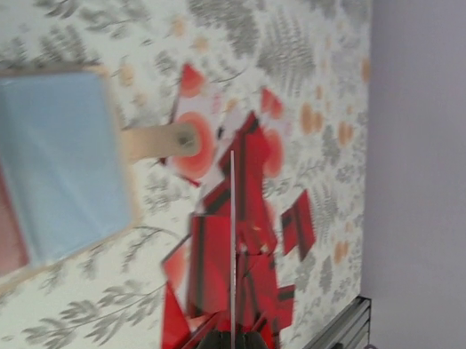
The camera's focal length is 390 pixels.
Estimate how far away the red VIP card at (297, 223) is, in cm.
53.4
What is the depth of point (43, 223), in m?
0.20
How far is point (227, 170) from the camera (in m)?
0.35
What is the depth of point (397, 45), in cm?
75.4
